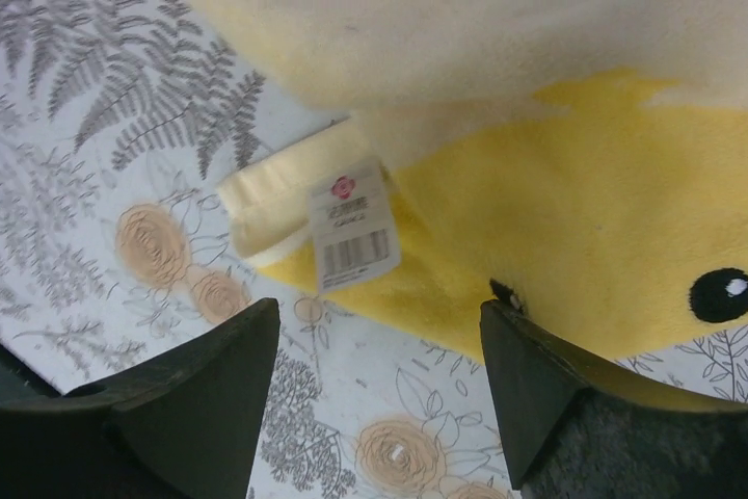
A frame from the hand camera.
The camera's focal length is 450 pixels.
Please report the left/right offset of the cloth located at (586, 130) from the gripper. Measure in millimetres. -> 65 to the right
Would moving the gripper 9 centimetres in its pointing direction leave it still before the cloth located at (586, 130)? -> no
